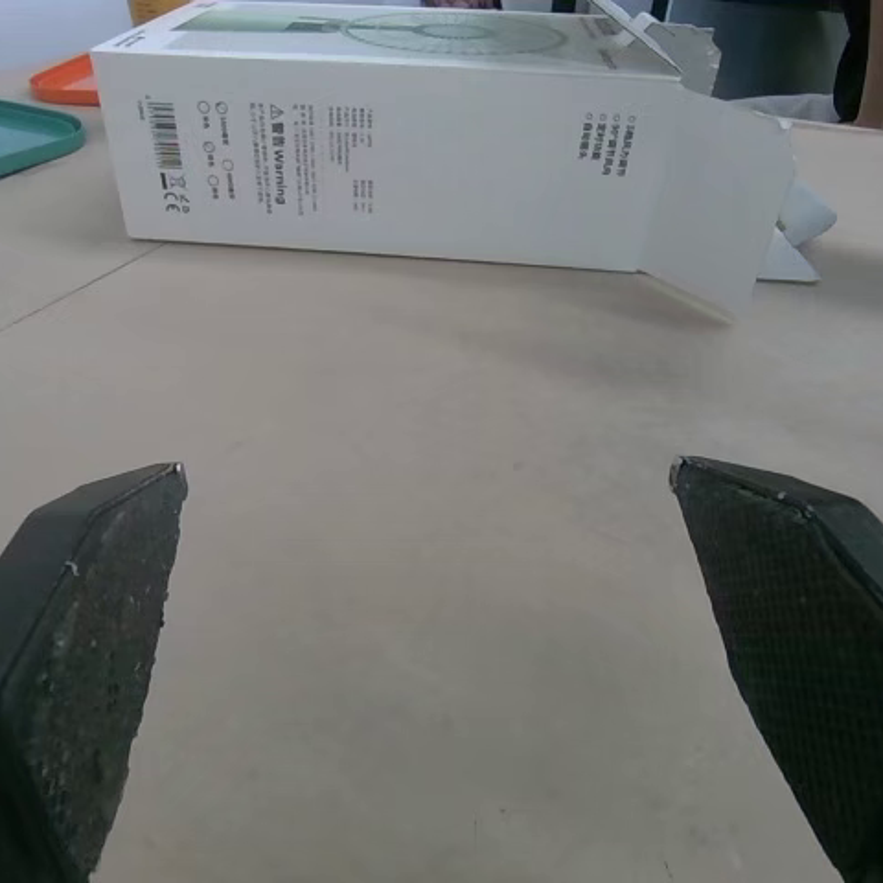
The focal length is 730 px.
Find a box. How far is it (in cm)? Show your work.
Position in the image: (379, 129)
Endpoints: (99, 88), (790, 182)
Span in pixels = sqrt((790 - 99)^2 + (182 - 88)^2) = 697 px
Actual span: about 27.8 cm
Distance = focal length * actual span / span in pixels = 730 * 27.8 / 697 = 29.1 cm
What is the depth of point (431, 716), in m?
0.150
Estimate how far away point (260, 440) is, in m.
0.225
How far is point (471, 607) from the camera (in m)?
0.174
